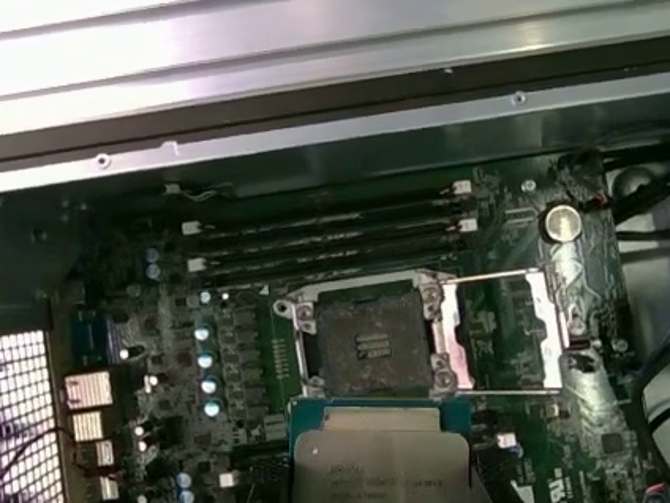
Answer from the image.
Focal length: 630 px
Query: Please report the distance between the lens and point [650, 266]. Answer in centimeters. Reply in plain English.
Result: In this image, the depth of point [650, 266] is roughly 35.9 cm.
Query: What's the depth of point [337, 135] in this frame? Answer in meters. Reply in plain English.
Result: From the lens, point [337, 135] is about 0.202 m away.
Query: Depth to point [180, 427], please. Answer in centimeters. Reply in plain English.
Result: In this image, the depth of point [180, 427] is roughly 34.9 cm.
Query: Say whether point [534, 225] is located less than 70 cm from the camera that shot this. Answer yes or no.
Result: Yes
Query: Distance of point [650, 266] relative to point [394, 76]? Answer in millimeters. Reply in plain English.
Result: The straight-line distance between point [394, 76] and point [650, 266] is 236 mm.
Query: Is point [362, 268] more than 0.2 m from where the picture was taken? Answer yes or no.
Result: Yes
